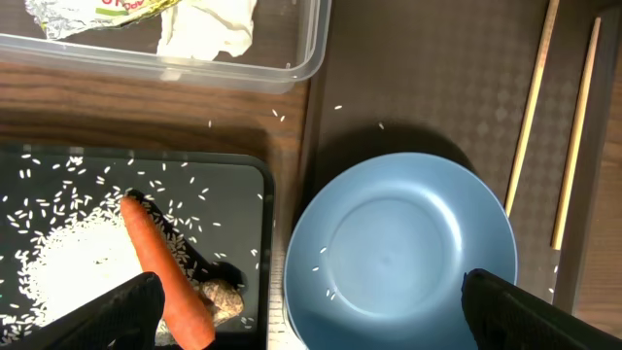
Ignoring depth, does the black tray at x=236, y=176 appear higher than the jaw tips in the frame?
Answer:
Yep
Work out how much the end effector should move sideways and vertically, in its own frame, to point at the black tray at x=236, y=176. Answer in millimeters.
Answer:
left 69, down 54
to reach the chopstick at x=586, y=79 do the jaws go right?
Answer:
Yep
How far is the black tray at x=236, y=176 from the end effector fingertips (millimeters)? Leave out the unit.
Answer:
205
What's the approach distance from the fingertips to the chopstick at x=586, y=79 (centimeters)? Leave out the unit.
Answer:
26.6
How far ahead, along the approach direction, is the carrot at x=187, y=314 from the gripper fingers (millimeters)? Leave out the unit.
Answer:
99
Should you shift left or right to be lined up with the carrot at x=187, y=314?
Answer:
left
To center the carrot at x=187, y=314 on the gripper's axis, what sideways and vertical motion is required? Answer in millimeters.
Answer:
left 97, down 131
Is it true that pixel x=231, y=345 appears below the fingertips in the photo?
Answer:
Yep
